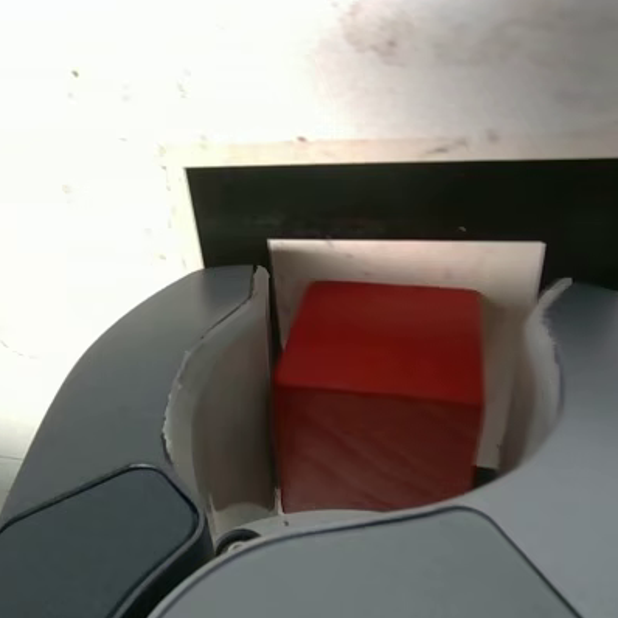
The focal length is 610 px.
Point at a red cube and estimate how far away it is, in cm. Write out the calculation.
Position in the image: (378, 382)
Edges: (274, 396), (482, 396)
Size in pixels = 482 − 274 = 208 px
Real size ≈ 3.9 cm
Distance from the camera = focal length × real size ÷ size in pixels = 610 × 3.9 ÷ 208 = 11.4 cm
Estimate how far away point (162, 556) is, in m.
0.065
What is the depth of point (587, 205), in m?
0.122
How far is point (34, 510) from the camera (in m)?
0.072
